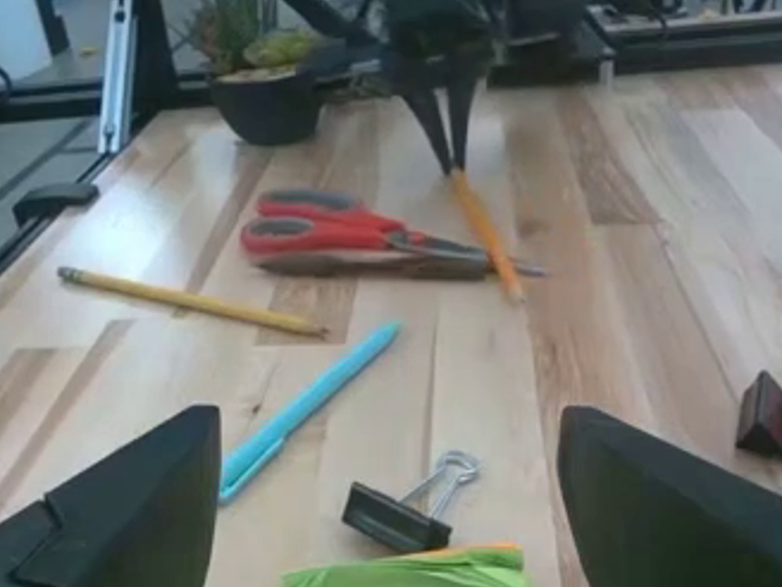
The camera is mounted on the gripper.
Supposing the image were spun a quarter turn four times, would the scissors lie to the right or left of the binder clip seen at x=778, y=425?
=> left
As the camera sees it, on which side, right or left, is the binder clip free to be touched without a sideways swipe also catching the scissors?
=> right
Using a heat-style depth colormap where near is light and far is dark, would the scissors or the binder clip be the lighter patch? Answer the scissors or the binder clip.
=> the binder clip
Suppose the wrist-camera picture is spun 180 degrees. Of the scissors or the binder clip, which ends up closer to the image's top?
=> the binder clip
Turn the image a quarter turn anticlockwise: which of the binder clip or the scissors is then nearer the right-hand edge?
=> the binder clip
